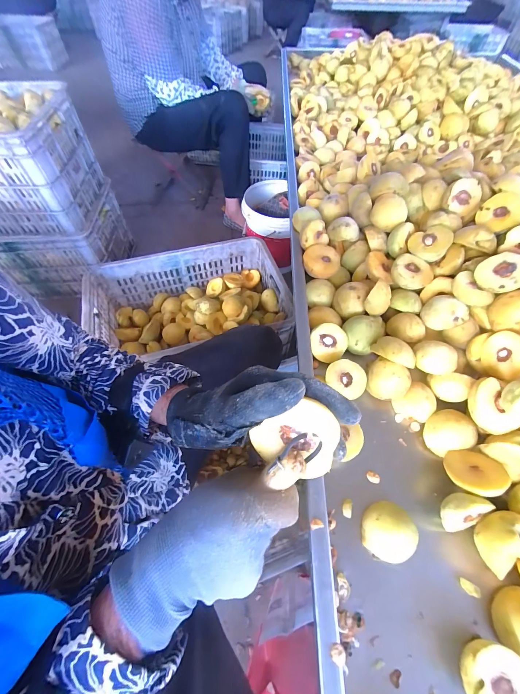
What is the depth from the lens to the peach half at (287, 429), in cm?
22.6
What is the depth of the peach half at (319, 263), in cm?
54.8
